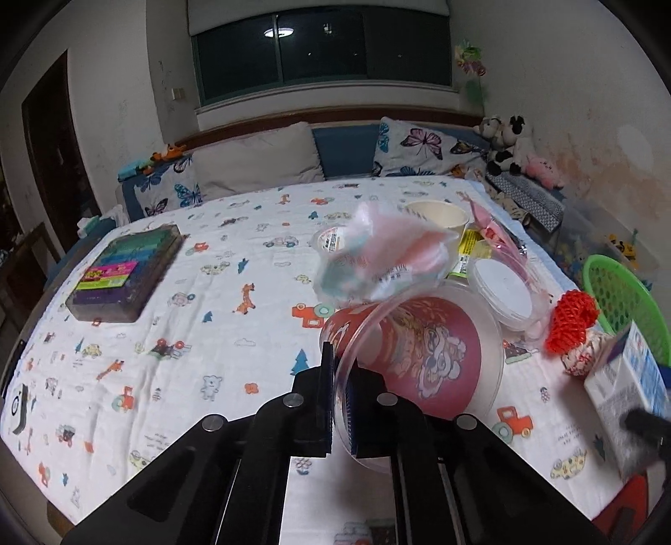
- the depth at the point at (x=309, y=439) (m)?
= 0.064
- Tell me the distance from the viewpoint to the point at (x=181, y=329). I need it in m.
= 0.265
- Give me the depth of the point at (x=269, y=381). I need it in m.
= 0.212
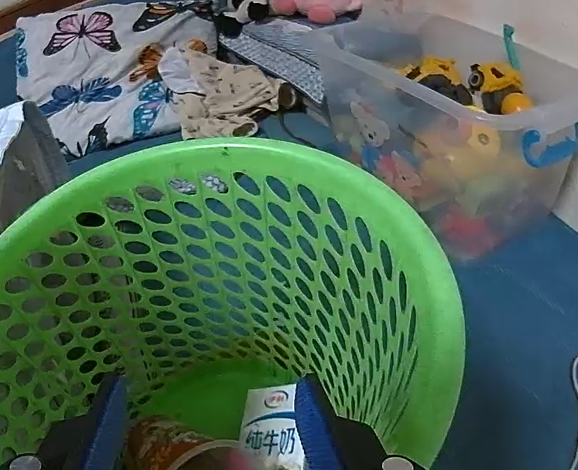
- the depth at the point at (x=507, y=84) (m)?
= 0.573
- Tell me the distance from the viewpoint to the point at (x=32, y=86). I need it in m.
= 0.990
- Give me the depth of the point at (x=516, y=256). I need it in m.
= 0.592
